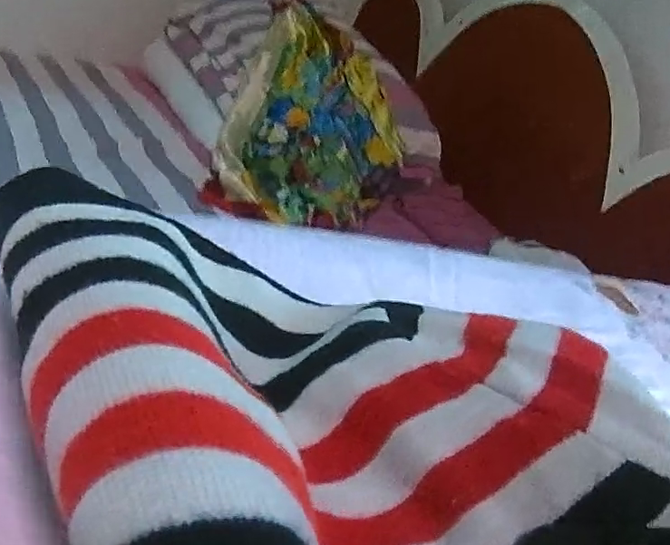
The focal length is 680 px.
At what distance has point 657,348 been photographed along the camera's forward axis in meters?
0.692

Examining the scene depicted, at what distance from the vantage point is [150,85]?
172.6 centimetres

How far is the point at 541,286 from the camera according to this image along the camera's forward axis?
674 millimetres

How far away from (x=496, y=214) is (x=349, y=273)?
1237mm

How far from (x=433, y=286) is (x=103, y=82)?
1374 mm

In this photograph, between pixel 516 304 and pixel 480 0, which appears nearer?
pixel 516 304

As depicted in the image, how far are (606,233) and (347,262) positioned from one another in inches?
43.54

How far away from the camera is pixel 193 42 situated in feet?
5.380

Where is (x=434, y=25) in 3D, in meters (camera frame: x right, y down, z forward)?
(0.303, -0.726, 1.869)

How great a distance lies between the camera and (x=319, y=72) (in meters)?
1.432

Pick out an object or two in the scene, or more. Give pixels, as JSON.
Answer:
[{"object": "striped knit garment", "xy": [154, 433]}]

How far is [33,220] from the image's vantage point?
0.208 metres

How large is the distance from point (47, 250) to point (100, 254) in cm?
2.0

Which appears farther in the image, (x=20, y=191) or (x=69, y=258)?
(x=20, y=191)

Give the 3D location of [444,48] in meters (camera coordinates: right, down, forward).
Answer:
(0.320, -0.642, 1.831)

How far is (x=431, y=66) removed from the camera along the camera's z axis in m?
1.863

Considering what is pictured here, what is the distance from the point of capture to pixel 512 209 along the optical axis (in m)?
1.632
